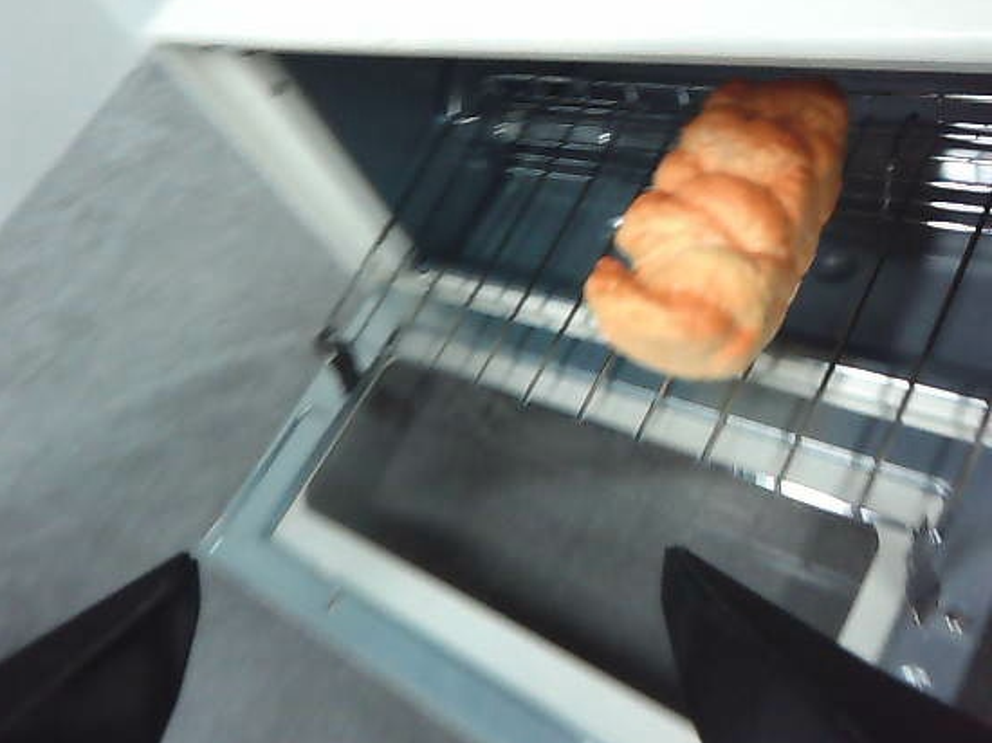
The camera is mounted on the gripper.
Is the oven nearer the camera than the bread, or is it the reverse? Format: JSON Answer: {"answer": "bread"}
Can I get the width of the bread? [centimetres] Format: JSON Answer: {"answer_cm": 5.5}
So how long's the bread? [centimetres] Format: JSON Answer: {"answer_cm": 10.2}
